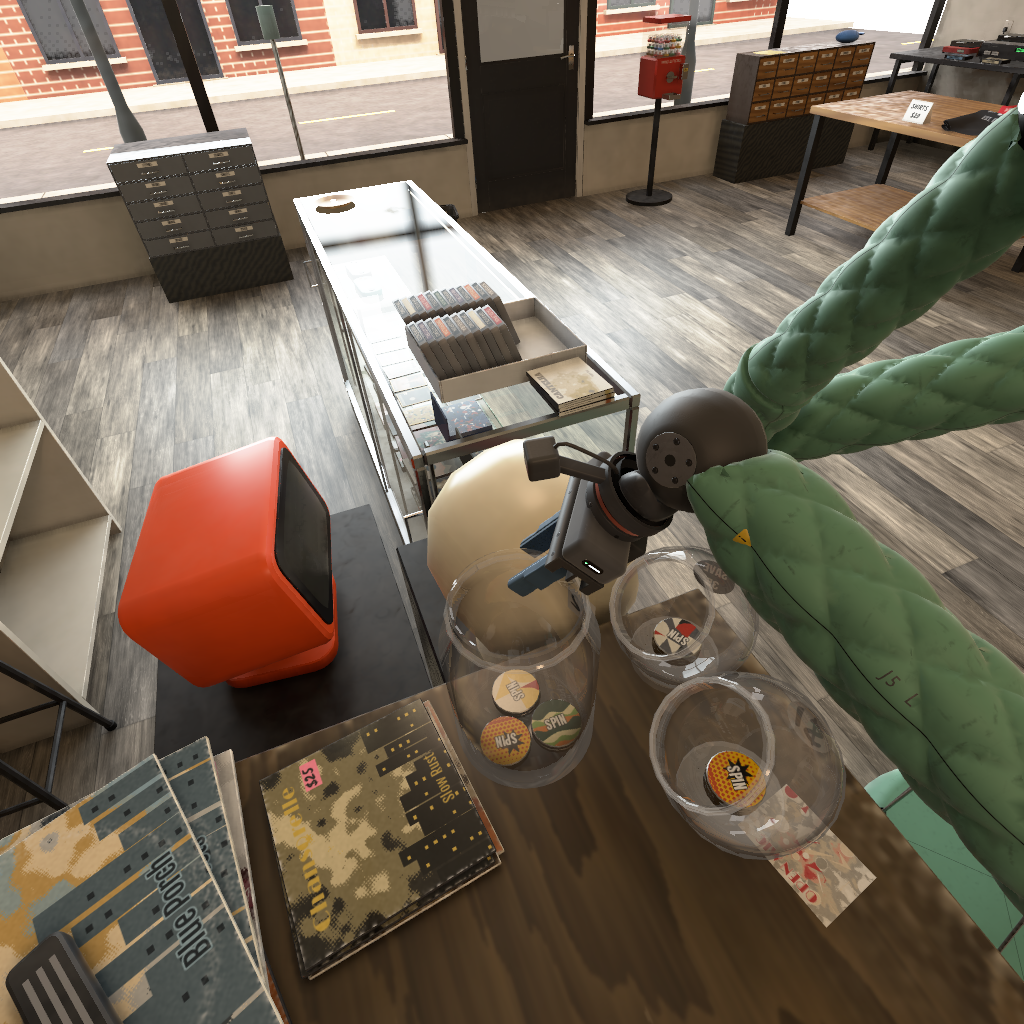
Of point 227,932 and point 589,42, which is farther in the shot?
point 589,42

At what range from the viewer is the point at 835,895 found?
0.533 metres

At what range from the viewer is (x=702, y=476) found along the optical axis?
377 mm

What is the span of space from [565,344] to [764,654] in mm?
1171

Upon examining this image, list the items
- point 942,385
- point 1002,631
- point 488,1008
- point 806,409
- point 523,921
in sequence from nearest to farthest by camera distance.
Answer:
point 488,1008, point 523,921, point 942,385, point 806,409, point 1002,631

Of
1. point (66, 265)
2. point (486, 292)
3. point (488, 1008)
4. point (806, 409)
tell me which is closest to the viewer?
point (488, 1008)

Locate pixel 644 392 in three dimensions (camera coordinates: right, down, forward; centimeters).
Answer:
(66.1, -59.6, 295.6)

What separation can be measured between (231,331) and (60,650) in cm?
241.5

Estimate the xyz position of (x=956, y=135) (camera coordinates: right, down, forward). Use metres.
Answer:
(2.370, -2.008, 3.160)

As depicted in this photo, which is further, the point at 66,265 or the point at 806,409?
the point at 66,265

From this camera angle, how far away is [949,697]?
312 mm

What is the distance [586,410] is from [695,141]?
5497 millimetres

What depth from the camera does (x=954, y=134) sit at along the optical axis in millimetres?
3176

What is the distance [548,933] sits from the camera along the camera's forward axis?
1.716 ft

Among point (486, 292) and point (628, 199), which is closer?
point (486, 292)

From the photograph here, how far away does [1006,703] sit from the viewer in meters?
0.312

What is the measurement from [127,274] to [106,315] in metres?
0.652

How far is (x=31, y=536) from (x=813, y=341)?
8.924 feet

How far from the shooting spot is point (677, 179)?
5555 millimetres

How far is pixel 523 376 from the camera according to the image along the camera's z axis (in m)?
1.245

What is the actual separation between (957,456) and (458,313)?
2.351 m

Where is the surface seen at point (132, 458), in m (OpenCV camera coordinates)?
(-1.771, -0.250, 2.765)

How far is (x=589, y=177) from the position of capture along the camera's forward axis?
524.0 centimetres
